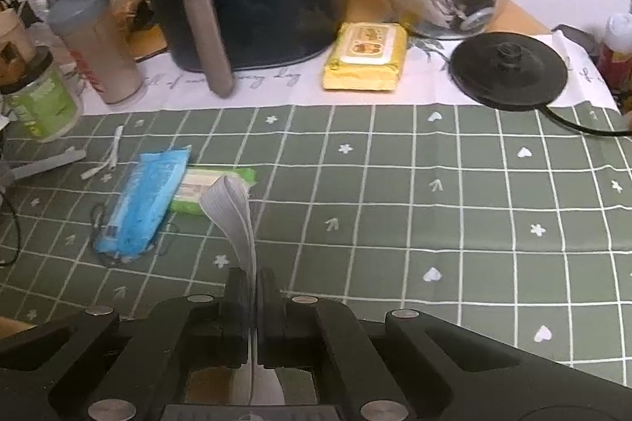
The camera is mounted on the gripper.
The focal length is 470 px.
The shaker bottle at (78, 18) is how far from the blue pack at (137, 213) (inches)?
10.7 inches
What is the real-world size of the blue pack at (137, 213) at its longest (inches)?
5.0 inches
